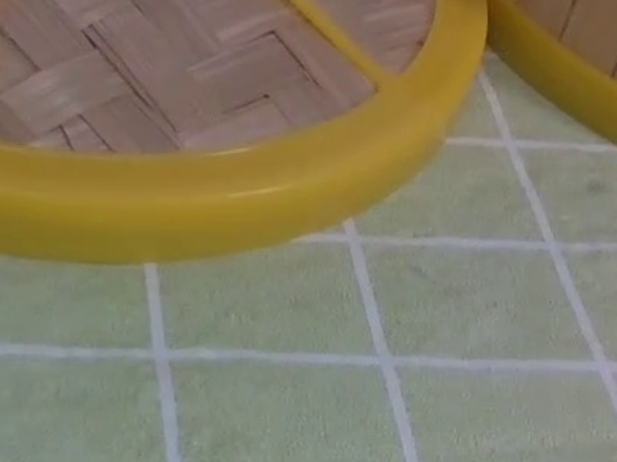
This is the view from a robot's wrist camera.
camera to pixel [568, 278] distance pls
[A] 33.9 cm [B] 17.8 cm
[A]
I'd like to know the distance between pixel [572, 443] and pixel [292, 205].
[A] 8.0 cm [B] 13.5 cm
[A]
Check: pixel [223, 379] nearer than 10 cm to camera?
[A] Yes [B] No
[B]
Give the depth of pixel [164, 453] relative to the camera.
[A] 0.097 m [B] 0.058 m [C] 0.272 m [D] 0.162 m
[C]
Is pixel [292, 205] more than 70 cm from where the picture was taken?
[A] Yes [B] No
[B]
